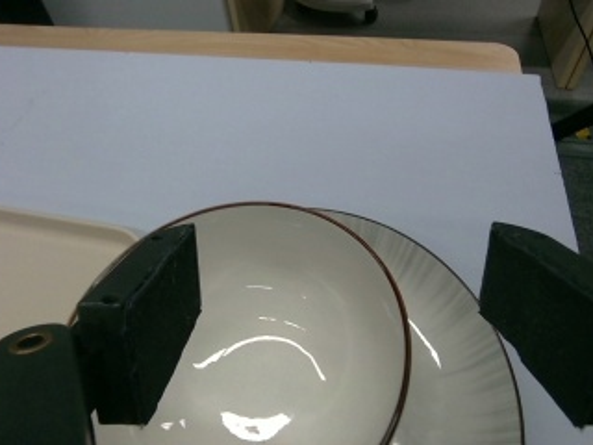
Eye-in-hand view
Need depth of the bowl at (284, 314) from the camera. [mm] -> Estimated at 191 mm.
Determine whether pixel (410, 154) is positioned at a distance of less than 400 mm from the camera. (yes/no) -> yes
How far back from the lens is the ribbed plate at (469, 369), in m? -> I'd estimate 0.167 m.
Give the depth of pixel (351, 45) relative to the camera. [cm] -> I'd say 41.7 cm.
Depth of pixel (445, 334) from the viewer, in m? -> 0.180 m from the camera.
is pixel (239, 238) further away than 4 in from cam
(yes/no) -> yes
